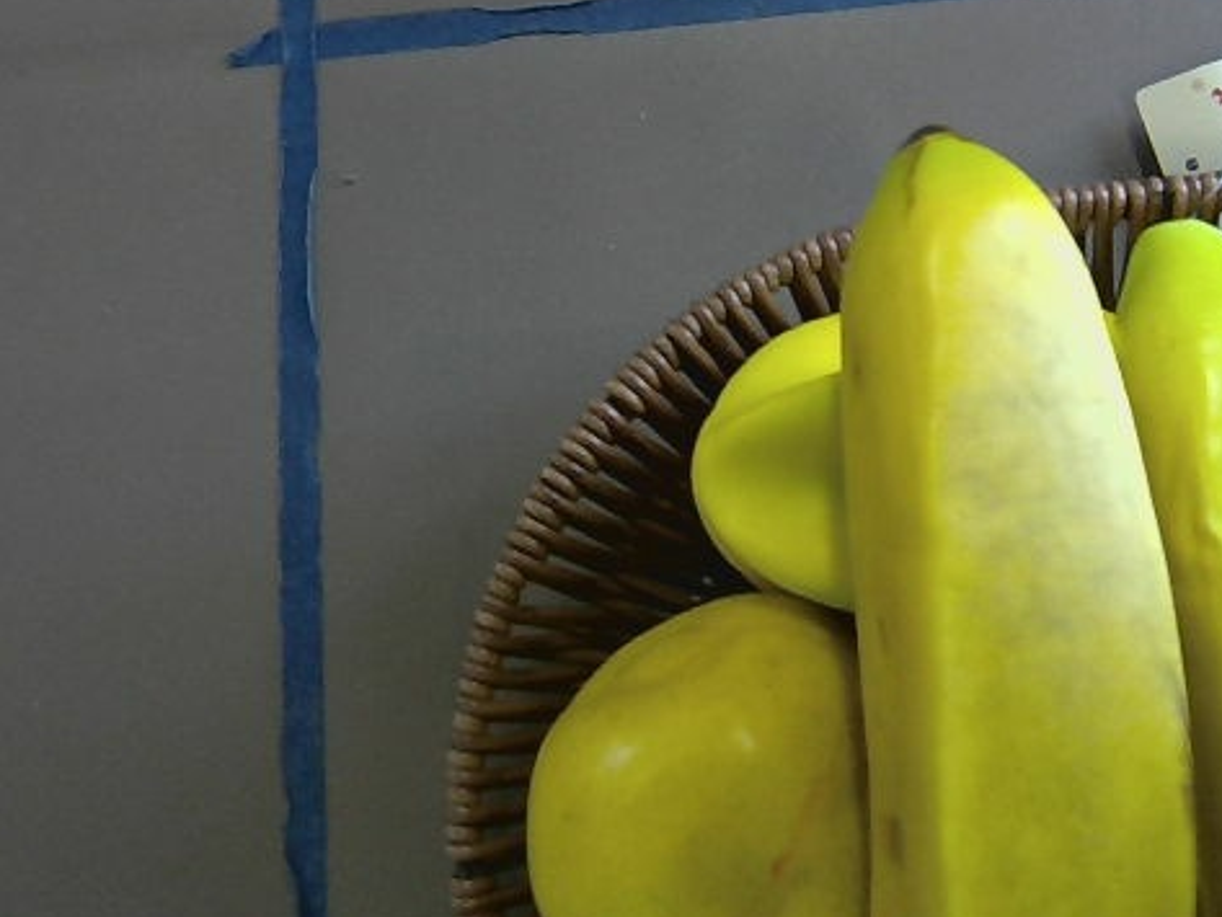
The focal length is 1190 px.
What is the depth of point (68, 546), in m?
0.280
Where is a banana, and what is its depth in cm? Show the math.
Position in the image: (1029, 814)
Endpoints: (850, 572), (1162, 558)
Span in pixels = √((1162 - 850)² + (572 - 558)²) = 312 px
Actual span ≈ 3.7 cm
Distance from the camera = focal length · actual span / span in pixels = 1190 · 3.7 / 312 = 14.1 cm
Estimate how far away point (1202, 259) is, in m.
0.167
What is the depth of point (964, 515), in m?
0.136
